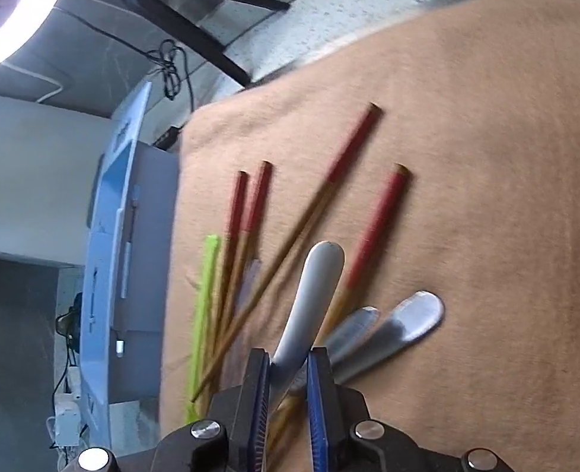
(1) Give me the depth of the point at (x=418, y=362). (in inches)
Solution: 5.5 in
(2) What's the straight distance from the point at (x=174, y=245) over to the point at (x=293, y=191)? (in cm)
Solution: 14.9 cm
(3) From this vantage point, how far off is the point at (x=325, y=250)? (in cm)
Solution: 12.2 cm
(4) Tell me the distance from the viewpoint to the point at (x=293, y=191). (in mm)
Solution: 218 mm
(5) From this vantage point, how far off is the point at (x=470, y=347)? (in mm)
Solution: 126 mm
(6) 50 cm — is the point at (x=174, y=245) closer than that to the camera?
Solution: yes
